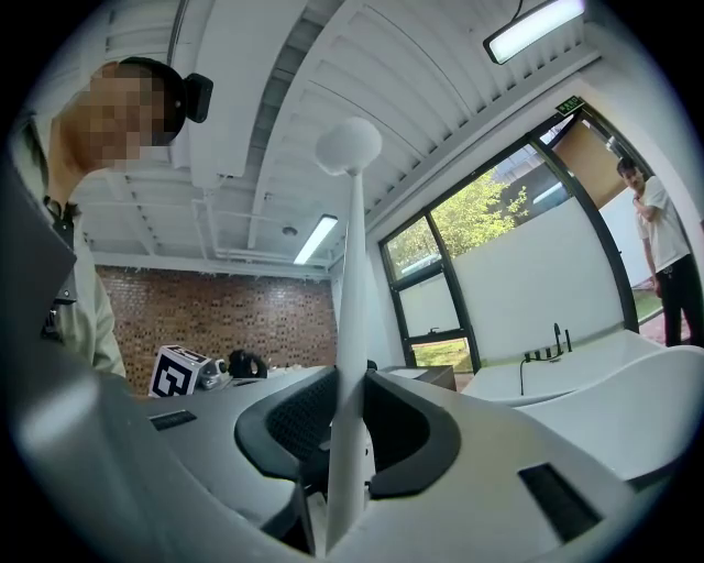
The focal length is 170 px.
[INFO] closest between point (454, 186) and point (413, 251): Point (454, 186).
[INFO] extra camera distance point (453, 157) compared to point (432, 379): 0.51 m.
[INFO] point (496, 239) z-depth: 1.67 m.
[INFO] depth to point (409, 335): 2.63 m.
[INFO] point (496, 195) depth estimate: 1.63 m.
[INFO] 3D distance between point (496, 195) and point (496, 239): 0.61 m.
